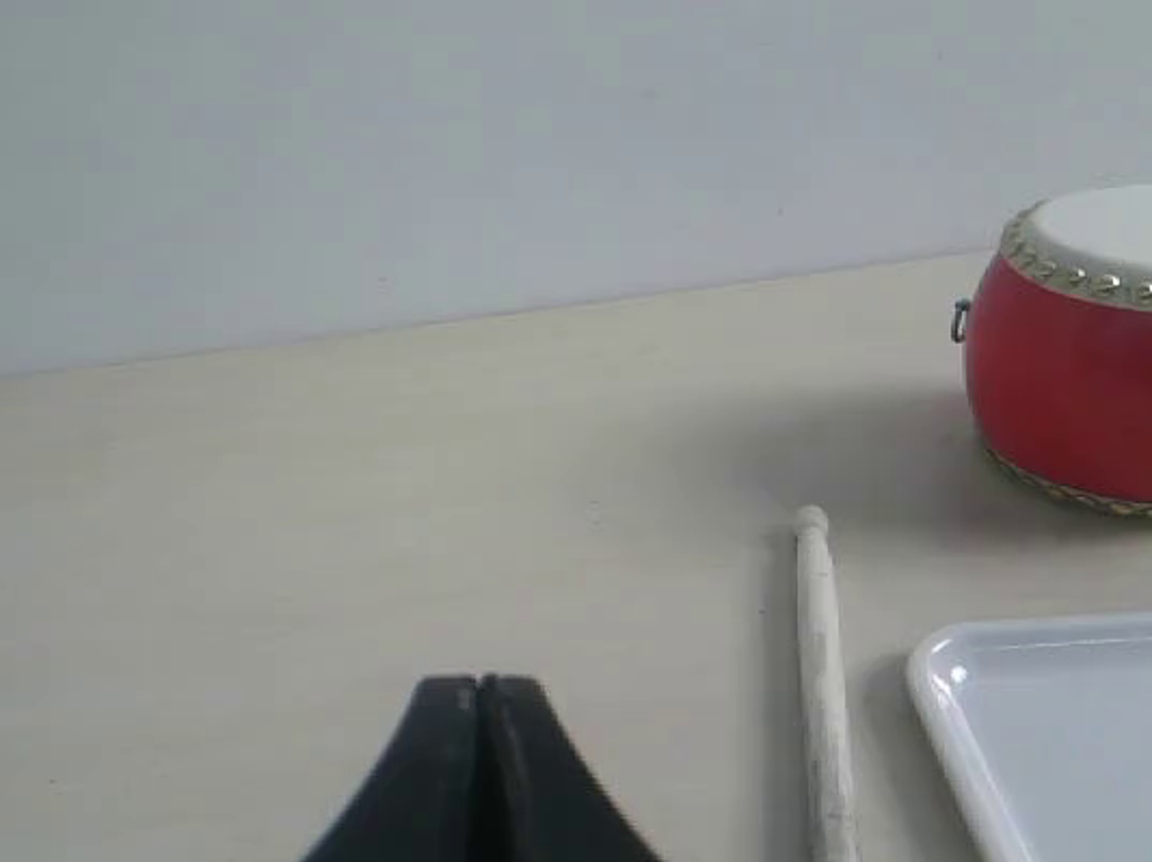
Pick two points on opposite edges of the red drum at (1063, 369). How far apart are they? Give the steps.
Actual size: about 12.1 cm
Endpoints: (1063, 197), (1063, 495)
Apparent size = 495 - 197 = 298 px
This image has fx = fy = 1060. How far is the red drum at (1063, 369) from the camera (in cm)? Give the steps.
Depth = focal length * actual size / apparent size = 1060 * 12.1 / 298 = 43.0 cm
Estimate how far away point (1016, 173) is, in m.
0.649
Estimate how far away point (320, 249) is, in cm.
64.4
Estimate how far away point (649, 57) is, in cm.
59.4
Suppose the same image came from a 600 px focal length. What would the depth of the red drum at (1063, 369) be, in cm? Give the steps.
Depth = focal length * actual size / apparent size = 600 * 12.1 / 298 = 24.4 cm
